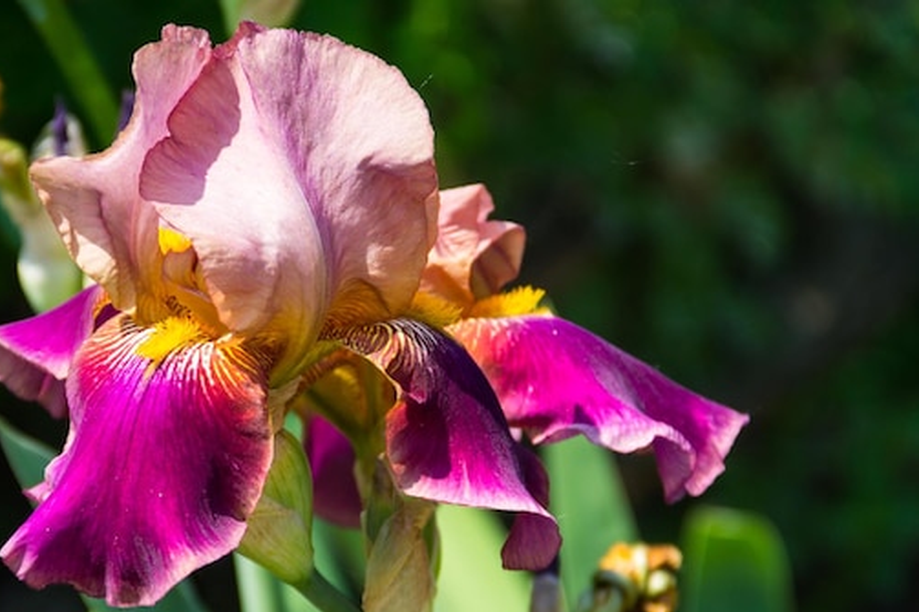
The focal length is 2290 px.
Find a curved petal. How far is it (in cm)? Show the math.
Location: (298, 181)
Endpoints: (251, 24), (335, 309)
Apparent size = sqrt((335 - 251)^2 + (309 - 24)^2) = 297 px
Physical size ≈ 5.8 cm
Distance from the camera = focal length * physical size / apparent size = 2290 * 5.8 / 297 = 44.7 cm
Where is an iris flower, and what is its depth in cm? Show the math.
Location: (240, 309)
Endpoints: (114, 600), (349, 46)
Apparent size = sqrt((349 - 114)^2 + (600 - 46)^2) = 602 px
Physical size ≈ 11.7 cm
Distance from the camera = focal length * physical size / apparent size = 2290 * 11.7 / 602 = 44.5 cm
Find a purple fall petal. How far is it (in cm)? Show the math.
Location: (600, 399)
Endpoints: (454, 326), (724, 457)
Apparent size = sqrt((724 - 454)^2 + (457 - 326)^2) = 300 px
Physical size ≈ 6.2 cm
Distance from the camera = focal length * physical size / apparent size = 2290 * 6.2 / 300 = 47.3 cm
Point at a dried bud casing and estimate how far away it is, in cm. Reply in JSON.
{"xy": [642, 585], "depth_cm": 53.7}
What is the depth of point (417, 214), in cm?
45.5
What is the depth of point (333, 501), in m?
0.537
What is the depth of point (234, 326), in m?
0.450
